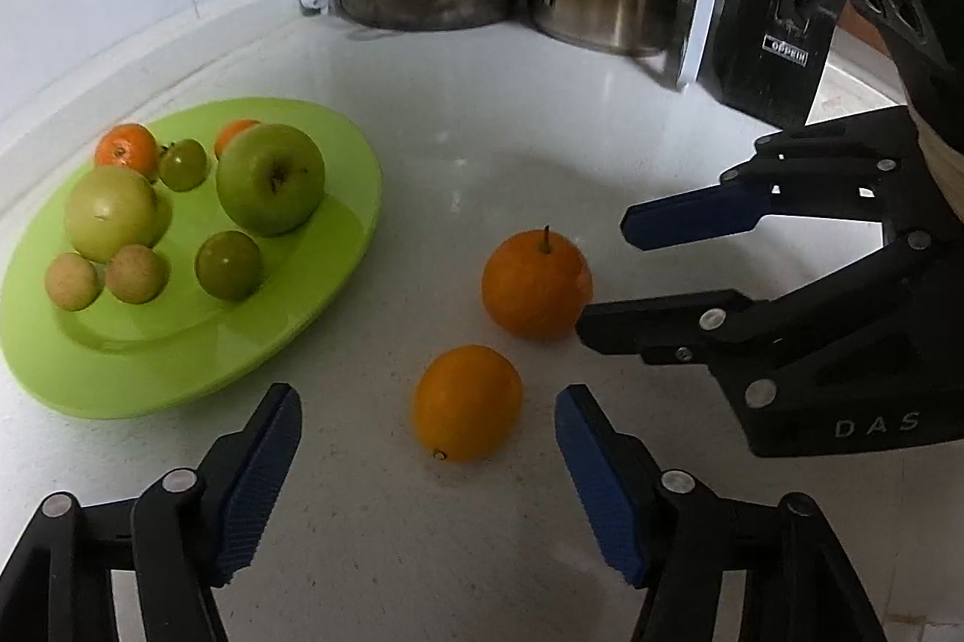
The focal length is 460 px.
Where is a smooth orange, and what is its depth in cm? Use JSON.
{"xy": [468, 397], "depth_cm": 13.0}
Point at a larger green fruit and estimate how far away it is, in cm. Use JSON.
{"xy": [269, 171], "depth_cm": 18.0}
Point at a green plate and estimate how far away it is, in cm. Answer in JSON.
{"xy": [111, 360], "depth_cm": 15.4}
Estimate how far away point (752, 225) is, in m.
0.132
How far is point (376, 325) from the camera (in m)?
0.180
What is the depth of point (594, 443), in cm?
8.6
